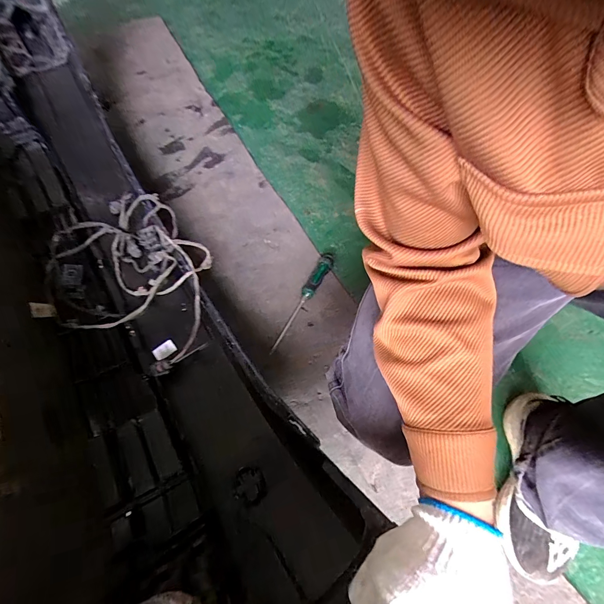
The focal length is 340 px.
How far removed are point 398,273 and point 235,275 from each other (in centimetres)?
52.0

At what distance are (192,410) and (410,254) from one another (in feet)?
1.580

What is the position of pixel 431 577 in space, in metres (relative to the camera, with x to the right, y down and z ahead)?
(0.092, 0.196, 0.240)

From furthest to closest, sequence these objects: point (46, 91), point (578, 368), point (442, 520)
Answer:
point (46, 91) > point (578, 368) > point (442, 520)

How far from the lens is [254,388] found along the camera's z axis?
59.4cm

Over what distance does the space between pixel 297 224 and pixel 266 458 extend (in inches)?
21.78

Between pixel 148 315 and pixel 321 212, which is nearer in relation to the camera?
pixel 148 315

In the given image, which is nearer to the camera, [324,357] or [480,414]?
[480,414]

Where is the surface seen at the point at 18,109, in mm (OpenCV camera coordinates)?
(-703, -477, 835)

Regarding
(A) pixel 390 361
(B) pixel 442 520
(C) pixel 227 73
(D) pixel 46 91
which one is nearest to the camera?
(B) pixel 442 520

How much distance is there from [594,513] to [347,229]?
671 millimetres

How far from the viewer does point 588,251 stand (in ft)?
0.693

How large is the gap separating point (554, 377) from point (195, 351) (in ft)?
2.403

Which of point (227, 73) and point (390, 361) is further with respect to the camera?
point (227, 73)

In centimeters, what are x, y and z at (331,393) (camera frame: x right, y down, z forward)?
(3.9, 11.9, 43.9)

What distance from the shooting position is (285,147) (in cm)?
101.9

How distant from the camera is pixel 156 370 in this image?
63.7 centimetres

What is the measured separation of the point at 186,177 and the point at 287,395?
0.669m

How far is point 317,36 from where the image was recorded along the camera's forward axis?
131.1 centimetres

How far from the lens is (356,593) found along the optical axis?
28.7cm

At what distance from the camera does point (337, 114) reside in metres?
1.068

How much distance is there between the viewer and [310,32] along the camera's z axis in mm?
1351

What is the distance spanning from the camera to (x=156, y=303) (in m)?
0.719
